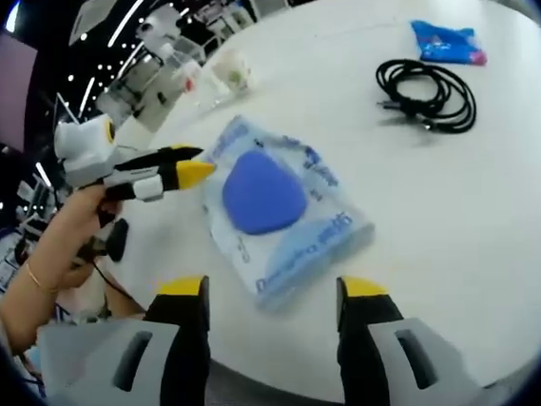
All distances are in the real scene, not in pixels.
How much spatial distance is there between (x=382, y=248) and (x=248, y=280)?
0.11 metres

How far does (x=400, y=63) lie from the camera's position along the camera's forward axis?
6.25 inches

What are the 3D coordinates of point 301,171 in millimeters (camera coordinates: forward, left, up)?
(184, -29, 29)

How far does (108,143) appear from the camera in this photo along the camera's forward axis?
158 mm

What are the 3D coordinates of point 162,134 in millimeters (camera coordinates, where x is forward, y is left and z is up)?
(489, 309, 190)

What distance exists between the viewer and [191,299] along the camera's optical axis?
83mm

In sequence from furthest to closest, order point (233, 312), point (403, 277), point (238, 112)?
point (238, 112)
point (233, 312)
point (403, 277)

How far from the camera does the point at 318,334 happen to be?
123mm

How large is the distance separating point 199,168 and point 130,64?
18.961 feet

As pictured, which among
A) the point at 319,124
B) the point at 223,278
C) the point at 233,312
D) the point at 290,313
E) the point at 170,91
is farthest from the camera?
the point at 170,91

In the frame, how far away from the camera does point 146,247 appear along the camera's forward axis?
11.11 inches

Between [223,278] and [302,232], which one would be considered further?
[223,278]

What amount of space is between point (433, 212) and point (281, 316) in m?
0.14

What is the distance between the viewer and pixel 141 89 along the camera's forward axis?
3820 mm

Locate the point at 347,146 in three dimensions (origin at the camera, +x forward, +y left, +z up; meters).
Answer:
(0.178, -0.074, 0.053)

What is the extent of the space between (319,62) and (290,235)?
286mm

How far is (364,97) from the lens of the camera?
0.19m

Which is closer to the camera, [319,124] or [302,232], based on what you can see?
[302,232]

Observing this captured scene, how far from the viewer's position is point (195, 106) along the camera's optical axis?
44.4 cm

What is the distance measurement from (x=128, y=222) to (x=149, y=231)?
0.424ft

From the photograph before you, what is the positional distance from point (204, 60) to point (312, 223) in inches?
112.48

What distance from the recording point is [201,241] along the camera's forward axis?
0.22 metres

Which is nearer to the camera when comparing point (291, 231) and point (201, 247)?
point (291, 231)
